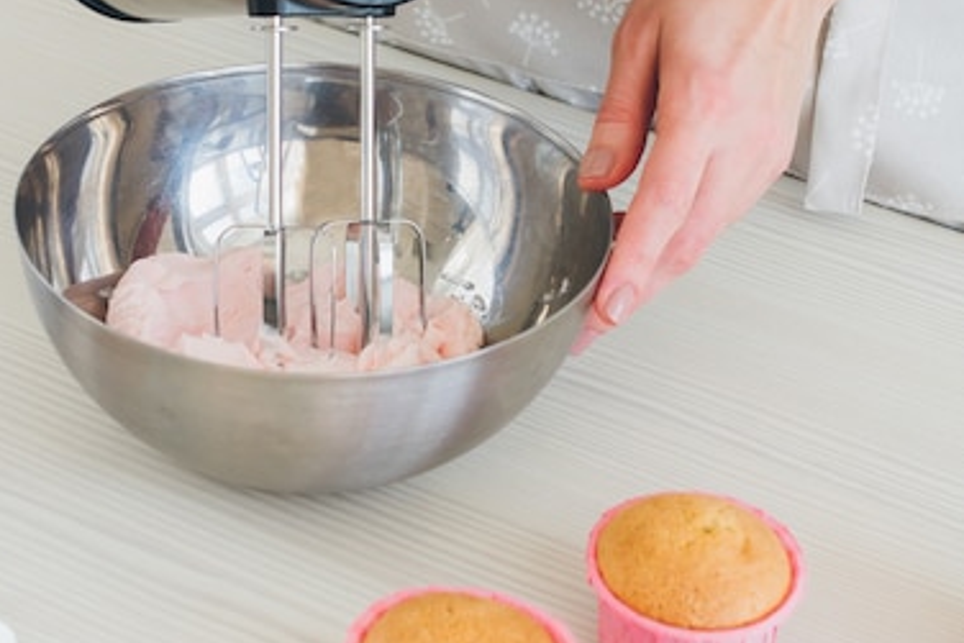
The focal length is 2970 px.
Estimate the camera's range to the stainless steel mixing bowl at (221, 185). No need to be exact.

approx. 113 cm

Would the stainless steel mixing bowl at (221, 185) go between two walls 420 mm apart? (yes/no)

yes

